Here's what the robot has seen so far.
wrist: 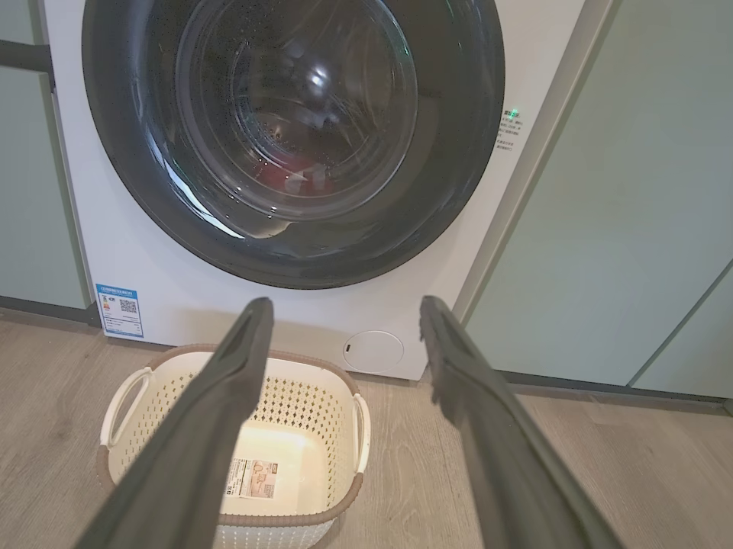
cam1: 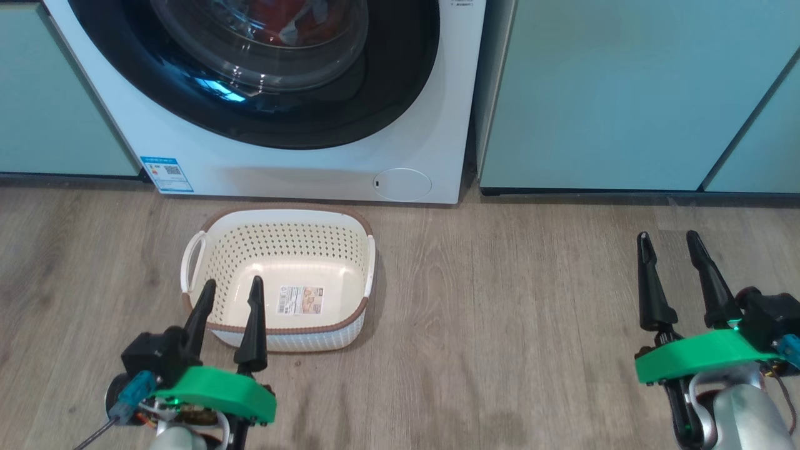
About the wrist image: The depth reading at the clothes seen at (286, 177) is 531 mm.
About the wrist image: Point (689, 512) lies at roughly 670 mm from the camera.
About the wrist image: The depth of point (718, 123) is 492 mm.
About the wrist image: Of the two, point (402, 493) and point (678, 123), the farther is point (402, 493).
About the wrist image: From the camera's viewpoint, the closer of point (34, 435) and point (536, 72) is point (536, 72).
